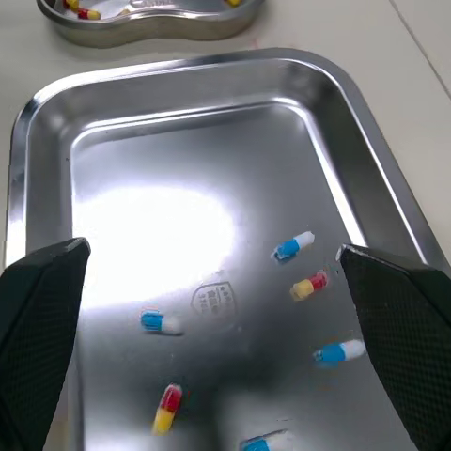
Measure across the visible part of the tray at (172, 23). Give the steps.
Actual span: about 14.7 cm
Opposite edges: (53, 23), (250, 23)
Apparent span = 250 - 53 = 197 px
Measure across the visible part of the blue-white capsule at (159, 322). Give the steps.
Actual span: about 2.0 cm
Opposite edges: (141, 319), (180, 326)
Apparent span = sqrt((180 - 141)^2 + (326 - 319)^2) = 40 px
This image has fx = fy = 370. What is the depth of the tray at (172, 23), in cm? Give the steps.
Depth = focal length * actual span / apparent span = 370 * 14.7 / 197 = 27.6 cm
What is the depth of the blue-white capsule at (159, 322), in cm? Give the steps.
Depth = focal length * actual span / apparent span = 370 * 2.0 / 40 = 18.5 cm
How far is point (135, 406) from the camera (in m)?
0.17
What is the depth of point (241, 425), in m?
0.17
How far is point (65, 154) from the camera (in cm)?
23.0
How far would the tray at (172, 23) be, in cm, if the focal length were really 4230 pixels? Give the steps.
Depth = focal length * actual span / apparent span = 4230 * 14.7 / 197 = 315.6 cm
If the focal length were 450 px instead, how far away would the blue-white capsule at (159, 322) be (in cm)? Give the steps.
Depth = focal length * actual span / apparent span = 450 * 2.0 / 40 = 22.5 cm
